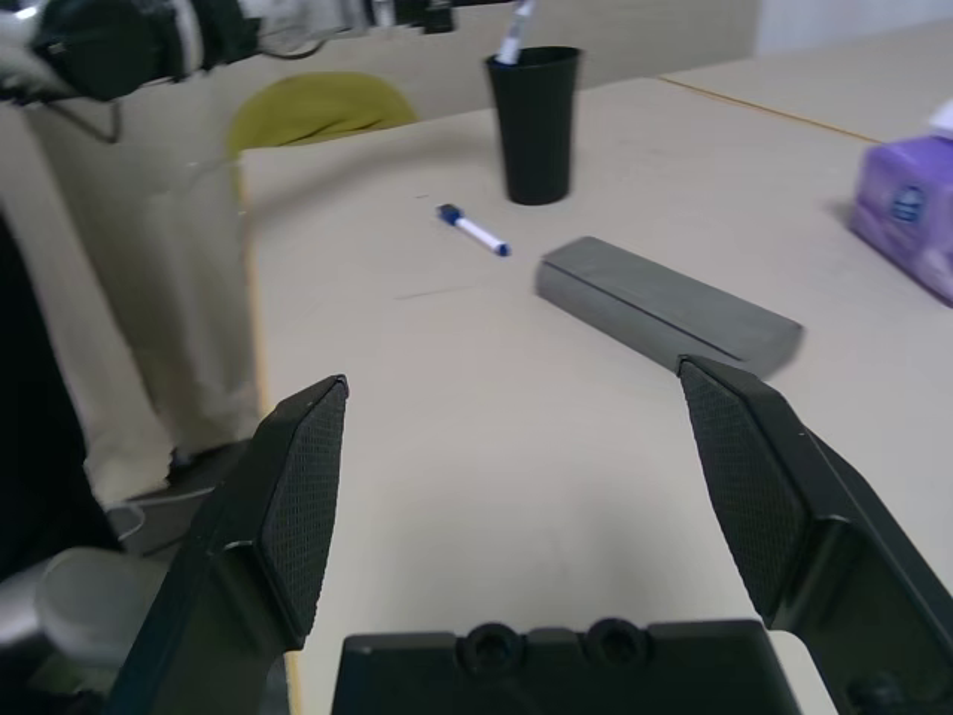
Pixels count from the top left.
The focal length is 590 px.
In the picture, is moving to the grey case seen at (667, 307) from the centre a move away from or towards the left edge?
away from
From the camera's own point of view, is the grey case seen at (667, 307) toward its left or right?
right
